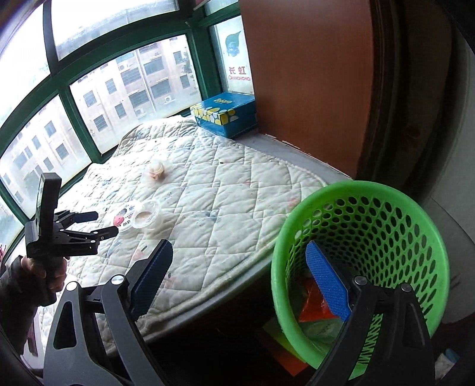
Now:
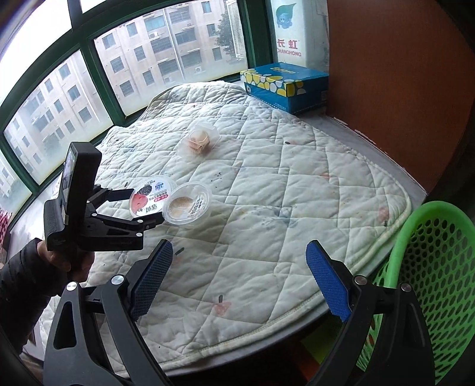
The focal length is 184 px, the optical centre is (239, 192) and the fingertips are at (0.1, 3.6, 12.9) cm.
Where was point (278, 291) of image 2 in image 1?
[207, 266]
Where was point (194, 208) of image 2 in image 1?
[150, 218]
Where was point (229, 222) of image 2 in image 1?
[175, 225]
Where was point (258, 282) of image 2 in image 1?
[192, 261]
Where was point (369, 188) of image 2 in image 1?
[285, 185]
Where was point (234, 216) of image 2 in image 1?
[179, 220]
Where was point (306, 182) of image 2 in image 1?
[231, 190]
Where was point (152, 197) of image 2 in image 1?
[127, 216]
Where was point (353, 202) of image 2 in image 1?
[268, 198]
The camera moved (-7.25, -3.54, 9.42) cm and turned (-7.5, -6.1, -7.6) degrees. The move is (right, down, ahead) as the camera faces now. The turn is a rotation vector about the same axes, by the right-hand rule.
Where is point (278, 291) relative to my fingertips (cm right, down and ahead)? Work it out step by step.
Match in image 1: (207, 266)
Lens distortion: too large to triangulate
Depth ~ 17.0 cm
Right of the camera ~ 4.1 cm
Down from the camera ~ 10.5 cm
From the fingertips = (right, down, depth) - fingertips = (4.1, 10.5, 17.0) - (0.1, 3.6, 12.9) = (4.0, 6.9, 4.1) cm
Between the fingers? no
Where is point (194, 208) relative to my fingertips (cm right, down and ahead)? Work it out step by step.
Match in image 1: (150, 218)
Lens distortion: small
Without the rotation = (150, 218) rotated by (7.5, 6.1, 7.6) degrees = (173, 183)
Parallax in y = 183 - 208 = -25 px
Pixels from centre = 183 - 192 = -9 px
Depth = (focal length * move down - pixels from centre * move ahead) / parallax = (184 * (-3.54) - (-9) * 9.42) / (-25) = (-651.36 - (-84.78)) / (-25) = -566.58 / (-25) = 22.7 cm
Right of the camera = (x - centre x) * depth / focal length = (194 - 239) * 22.7 / 184 = -5.6 cm
Down from the camera = (y - centre y) * depth / focal length = (208 - 192) * 22.7 / 184 = 2.0 cm
From the fingertips = (right, down, depth) - fingertips = (-5.6, 2.0, 22.7) - (0.1, 3.6, 12.9) = (-5.7, -1.6, 9.8) cm
Between the fingers? no
